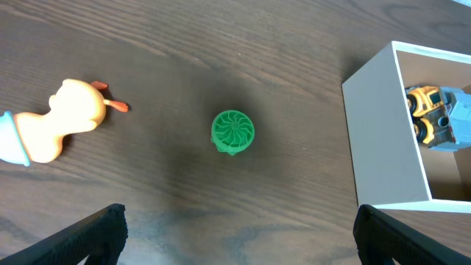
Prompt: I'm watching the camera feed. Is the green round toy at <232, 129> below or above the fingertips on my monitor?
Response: above

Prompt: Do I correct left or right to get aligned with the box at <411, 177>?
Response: right

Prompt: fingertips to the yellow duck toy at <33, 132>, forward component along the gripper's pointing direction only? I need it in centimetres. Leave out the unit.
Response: 13.2

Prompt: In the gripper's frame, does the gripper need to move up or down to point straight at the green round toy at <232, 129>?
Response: down

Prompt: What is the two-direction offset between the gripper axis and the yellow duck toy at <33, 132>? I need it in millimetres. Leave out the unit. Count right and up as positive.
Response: (-194, -26)

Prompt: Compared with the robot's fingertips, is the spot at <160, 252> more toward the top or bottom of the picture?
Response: bottom

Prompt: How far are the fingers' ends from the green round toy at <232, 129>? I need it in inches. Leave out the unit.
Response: 7.5

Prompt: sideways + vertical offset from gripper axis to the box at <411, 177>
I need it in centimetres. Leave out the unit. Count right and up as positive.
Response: (17.1, -6.9)

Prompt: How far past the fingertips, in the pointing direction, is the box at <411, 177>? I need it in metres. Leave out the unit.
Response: 0.119

